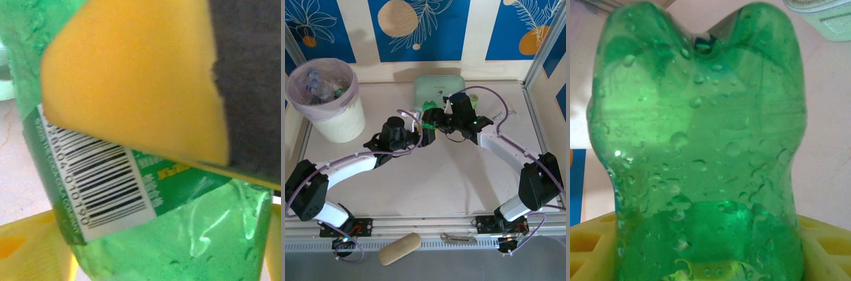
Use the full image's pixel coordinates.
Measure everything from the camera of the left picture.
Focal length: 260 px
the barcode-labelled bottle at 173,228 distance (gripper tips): 3.7 cm
